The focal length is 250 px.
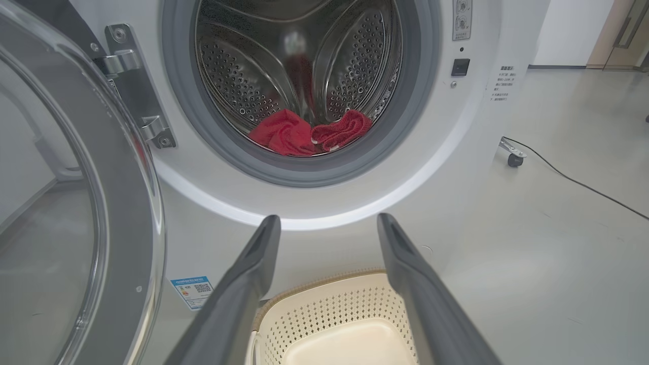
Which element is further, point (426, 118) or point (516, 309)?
point (516, 309)

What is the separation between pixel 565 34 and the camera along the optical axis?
2.204 meters

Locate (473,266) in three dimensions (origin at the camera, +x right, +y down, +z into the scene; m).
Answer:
(0.348, 0.203, 0.572)

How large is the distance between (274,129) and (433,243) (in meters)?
0.356

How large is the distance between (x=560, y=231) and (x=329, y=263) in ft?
2.200

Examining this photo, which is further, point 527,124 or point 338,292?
point 527,124

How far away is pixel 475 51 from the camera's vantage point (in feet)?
0.960

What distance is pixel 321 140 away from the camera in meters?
0.410

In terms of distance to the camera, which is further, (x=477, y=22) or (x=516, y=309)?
(x=516, y=309)

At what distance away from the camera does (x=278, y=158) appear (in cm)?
36.8

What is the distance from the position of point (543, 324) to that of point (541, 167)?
70.8 centimetres

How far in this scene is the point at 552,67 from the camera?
2.377 meters

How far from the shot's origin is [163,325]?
473mm

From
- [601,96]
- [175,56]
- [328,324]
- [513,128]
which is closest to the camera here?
[175,56]

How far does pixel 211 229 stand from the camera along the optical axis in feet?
1.204

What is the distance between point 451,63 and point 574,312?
0.562m

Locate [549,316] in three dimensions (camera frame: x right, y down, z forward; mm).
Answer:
(444, 270, 469)

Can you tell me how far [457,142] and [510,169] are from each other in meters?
0.768

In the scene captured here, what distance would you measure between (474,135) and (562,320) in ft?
1.433

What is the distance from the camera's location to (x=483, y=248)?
2.020ft

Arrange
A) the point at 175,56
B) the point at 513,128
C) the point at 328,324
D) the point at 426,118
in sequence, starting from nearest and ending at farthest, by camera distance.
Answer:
1. the point at 175,56
2. the point at 426,118
3. the point at 328,324
4. the point at 513,128

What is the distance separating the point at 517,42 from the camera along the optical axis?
28.0cm

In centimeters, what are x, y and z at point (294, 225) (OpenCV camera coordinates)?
(-4.5, 7.4, 39.6)
